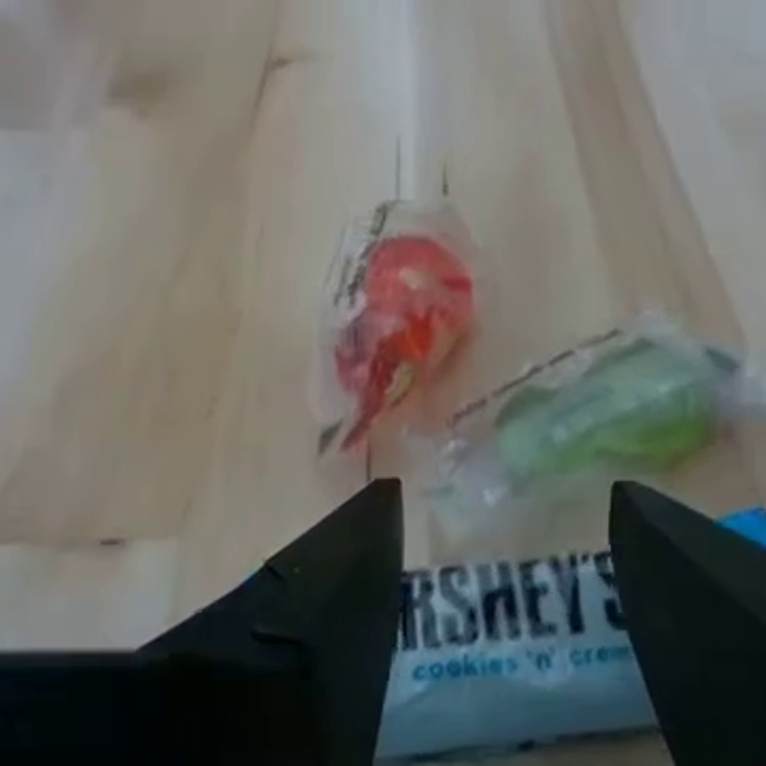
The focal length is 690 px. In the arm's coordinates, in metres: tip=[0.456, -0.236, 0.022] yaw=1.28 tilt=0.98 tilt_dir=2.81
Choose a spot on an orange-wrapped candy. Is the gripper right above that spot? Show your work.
Orange-wrapped candy: pixel (401, 284)
Going straight down, the gripper lands at: (496, 556)
Offset right in the picture ~ -0.019 m
Offset up in the picture ~ 0.050 m
Picture right, in the arm's axes = (cos(yaw), sin(yaw)) = (cos(1.28), sin(1.28)) = (0.287, 0.958)
Picture up, in the arm's axes = (-sin(yaw), cos(yaw)) = (-0.958, 0.287)
Move = offset right * picture right + offset up * picture up = -0.019 * (0.287, 0.958) + 0.050 * (-0.958, 0.287) = (-0.053, -0.004) m
Goal = tip + move = (0.456, -0.236) + (-0.053, -0.004) = (0.403, -0.240) m
Length of the move = sqrt((-0.053)**2 + (-0.004)**2) = 0.053 m
Lined up (within 0.02 m)? 0.053 >= 0.02, so no
